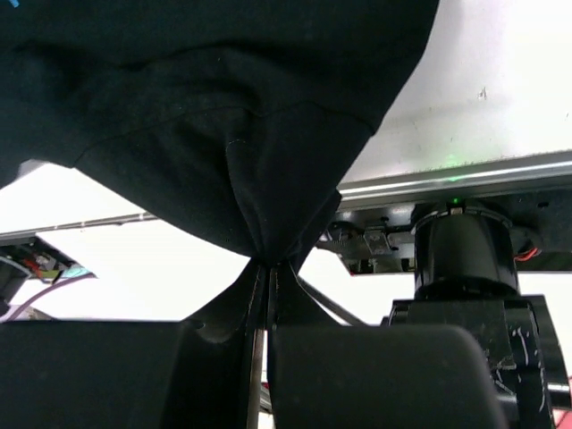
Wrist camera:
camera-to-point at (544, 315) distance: 167 millimeters
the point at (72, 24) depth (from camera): 198 millimeters
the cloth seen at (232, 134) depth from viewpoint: 197 millimeters
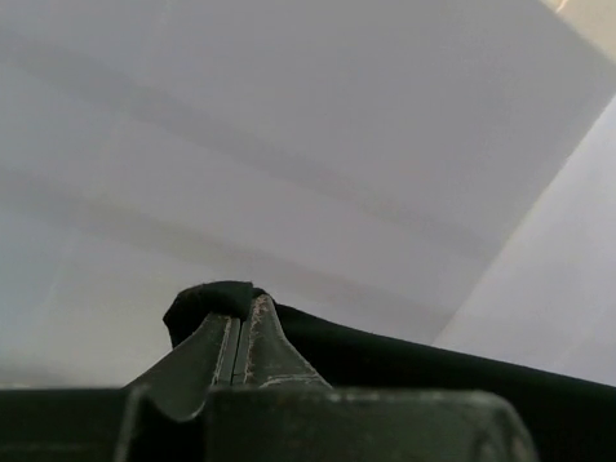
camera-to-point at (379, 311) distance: 1085 millimeters
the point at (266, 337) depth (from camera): 104 millimeters
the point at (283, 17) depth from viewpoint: 732 millimeters
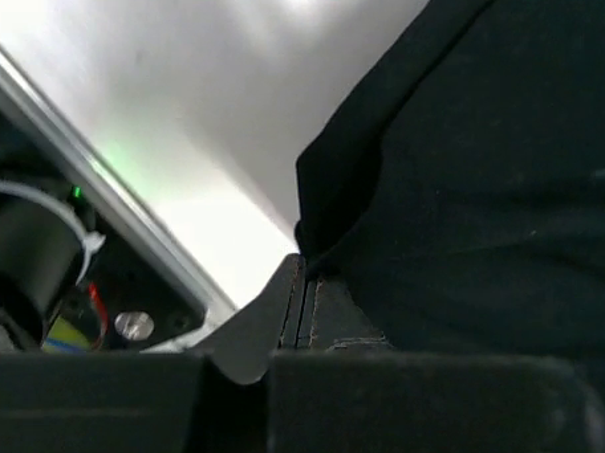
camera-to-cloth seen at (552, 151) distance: 211 millimeters
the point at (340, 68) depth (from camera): 211 millimeters
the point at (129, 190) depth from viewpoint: 251 millimeters
